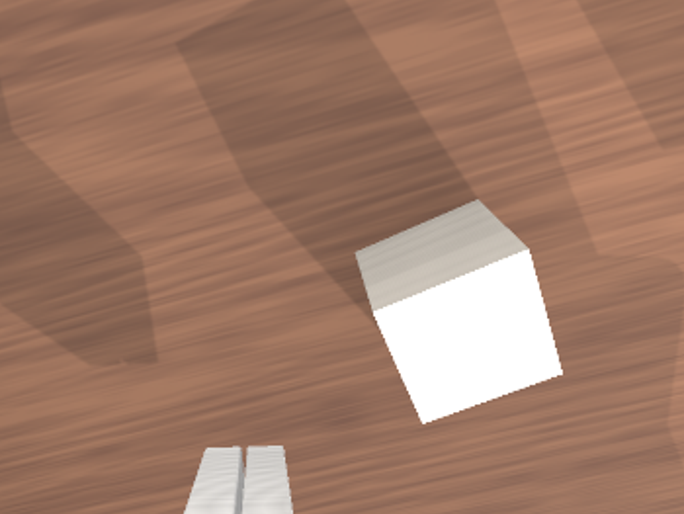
what depth is the spot at pixel (411,253) at -> 3.9 in.
Judging by depth only, is the spot at pixel (8,364) nearer to the viewer than the cube at pixel (460,309)? Answer yes or no. -> No.
The spot at pixel (8,364) to the cube at pixel (460,309), how far? -> 3.6 in.
Who is nearer to the camera, the spot at pixel (552,468) or the spot at pixel (198,280)? -> The spot at pixel (198,280).
Depth estimate for the spot at pixel (513,241), please. -> 3.5 in.
Now find how far the spot at pixel (169,206) is from the spot at pixel (513,241). -> 2.3 in.
How far is the spot at pixel (186,2) from where the picture was taken? -> 3.5 in.
what is distance of the spot at pixel (169,206) to the camera -> 4.0 in.
